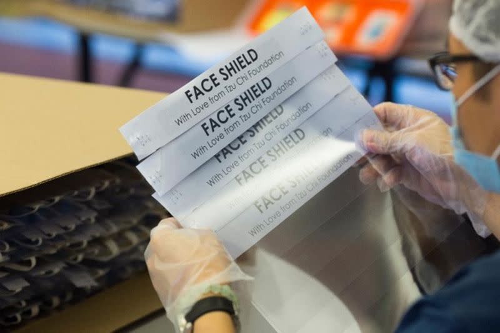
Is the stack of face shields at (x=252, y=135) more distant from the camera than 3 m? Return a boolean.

False

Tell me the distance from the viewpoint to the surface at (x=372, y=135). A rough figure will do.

1.5 m.

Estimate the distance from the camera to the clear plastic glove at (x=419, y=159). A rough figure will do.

1.5 m.

